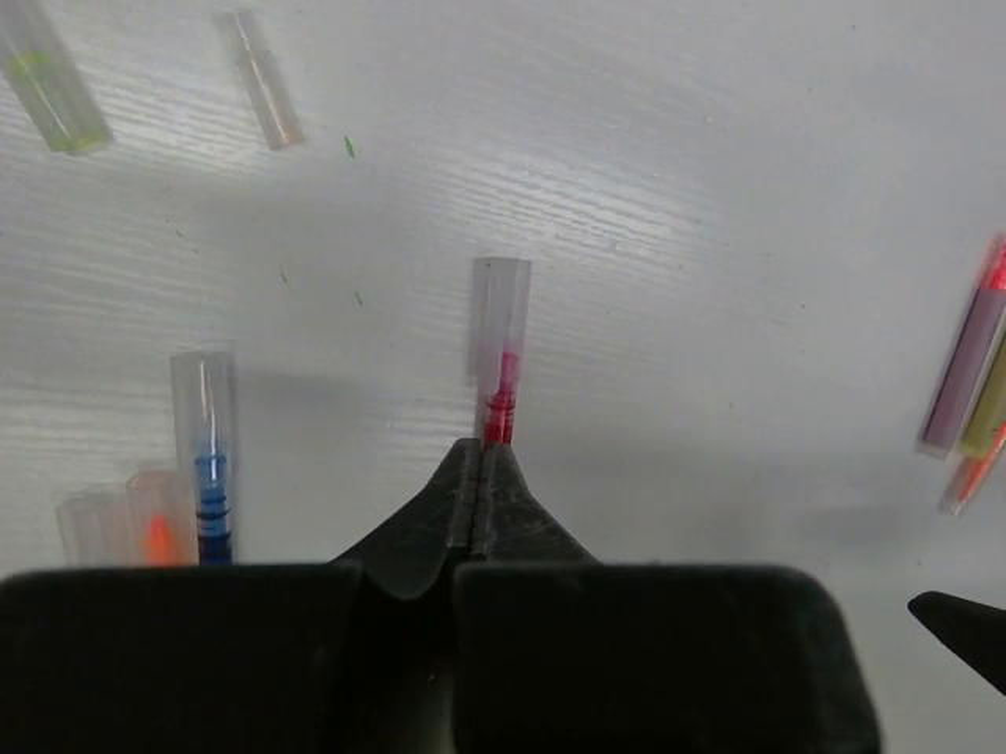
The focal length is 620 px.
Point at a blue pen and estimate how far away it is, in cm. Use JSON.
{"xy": [200, 373], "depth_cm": 17.8}
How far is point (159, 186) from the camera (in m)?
0.16
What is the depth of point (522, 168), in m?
0.19
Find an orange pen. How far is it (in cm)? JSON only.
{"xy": [972, 472], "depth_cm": 30.8}
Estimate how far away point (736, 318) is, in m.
0.24
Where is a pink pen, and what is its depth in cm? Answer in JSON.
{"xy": [505, 278], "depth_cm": 20.1}
